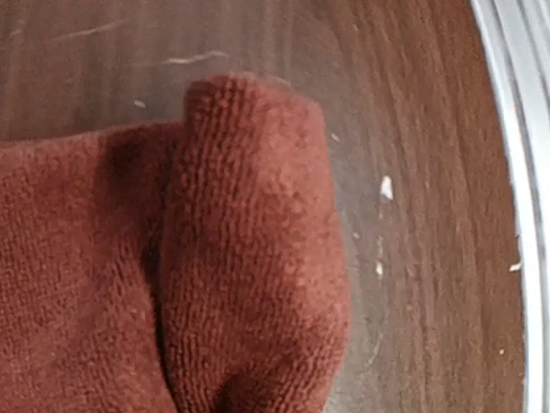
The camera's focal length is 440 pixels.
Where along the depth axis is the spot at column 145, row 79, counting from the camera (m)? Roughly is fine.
Roughly 0.11m from the viewpoint.
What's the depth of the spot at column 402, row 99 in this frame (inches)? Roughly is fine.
The camera is 6in from the spot at column 402, row 99.
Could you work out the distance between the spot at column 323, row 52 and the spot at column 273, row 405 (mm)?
Best guess: 104mm.
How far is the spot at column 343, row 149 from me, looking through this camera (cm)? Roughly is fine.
13cm.
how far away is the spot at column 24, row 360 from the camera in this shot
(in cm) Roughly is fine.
Estimated at 8cm.
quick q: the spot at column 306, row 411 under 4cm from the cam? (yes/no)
No.
